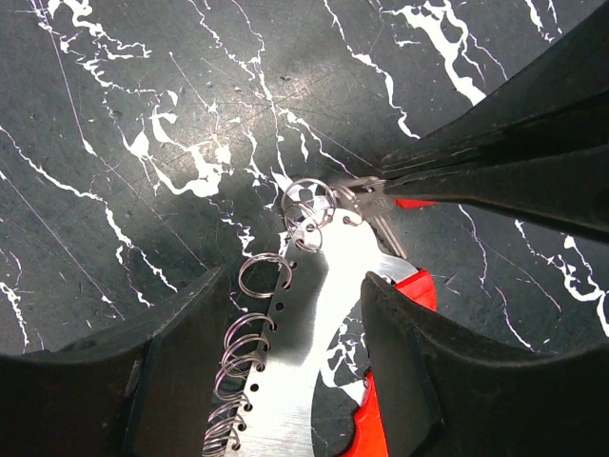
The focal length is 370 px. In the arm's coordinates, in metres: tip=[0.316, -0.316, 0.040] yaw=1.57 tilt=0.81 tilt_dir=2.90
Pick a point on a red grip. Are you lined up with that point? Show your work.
Red grip: pixel (368, 443)
Spot straight below the gripper: (282, 268)
Offset right in the image ≈ 0.045 m
Offset up in the image ≈ -0.093 m
Image right, in the arm's axes = (cos(yaw), sin(yaw)) = (cos(1.57), sin(1.57)) = (0.001, 1.000)
Image up, in the arm's axes = (-sin(yaw), cos(yaw)) = (-1.000, 0.001)
Move = offset right × image right + offset up × image up = 0.045 × (0.001, 1.000) + (-0.093) × (-1.000, 0.001) = (0.093, 0.045) m
Target = tip + move = (0.316, -0.316) + (0.093, 0.045) = (0.409, -0.271) m
Length of the move = √(0.093² + 0.045²) = 0.103 m
Lined up (within 0.02 m)? 0.103 ≥ 0.02, so no
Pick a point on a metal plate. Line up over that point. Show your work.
Metal plate: pixel (322, 295)
Spot straight below the gripper: (282, 268)
Offset right in the image ≈ 0.018 m
Offset up in the image ≈ -0.014 m
Image right, in the arm's axes = (cos(yaw), sin(yaw)) = (cos(1.57), sin(1.57)) = (0.001, 1.000)
Image up, in the arm's axes = (-sin(yaw), cos(yaw)) = (-1.000, 0.001)
Move = offset right × image right + offset up × image up = 0.018 × (0.001, 1.000) + (-0.014) × (-1.000, 0.001) = (0.014, 0.018) m
Target = tip + move = (0.316, -0.316) + (0.014, 0.018) = (0.330, -0.298) m
Length of the move = √(0.014² + 0.018²) = 0.023 m
Lined up already (within 0.02 m)? 0.023 ≥ 0.02, so no
